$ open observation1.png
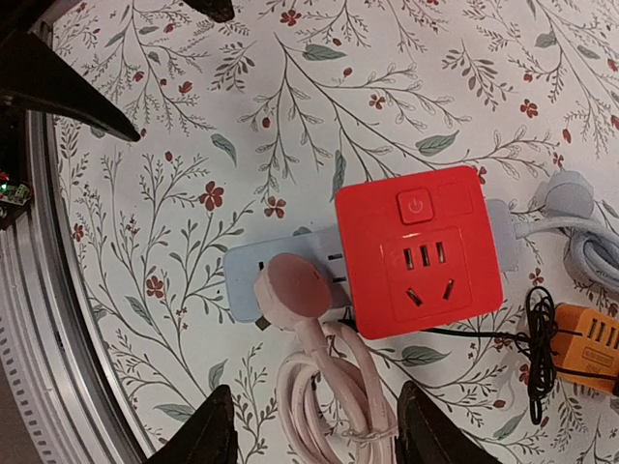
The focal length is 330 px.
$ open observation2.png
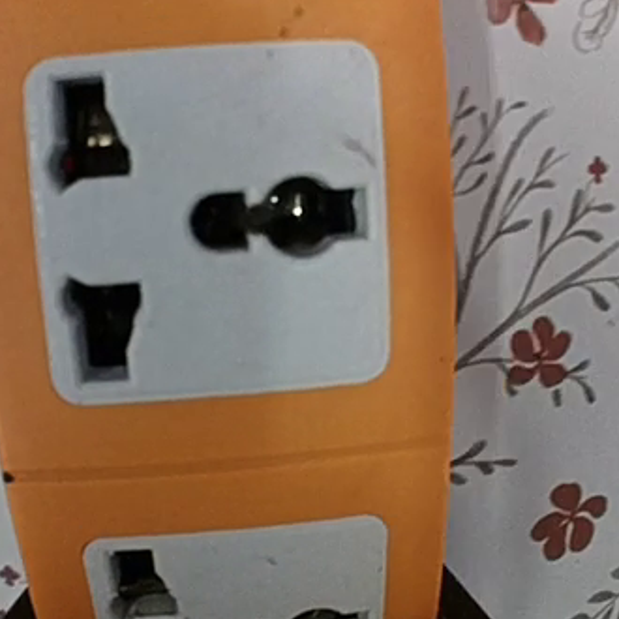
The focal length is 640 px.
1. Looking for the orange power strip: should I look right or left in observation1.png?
right
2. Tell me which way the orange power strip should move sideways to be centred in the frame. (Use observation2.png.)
right
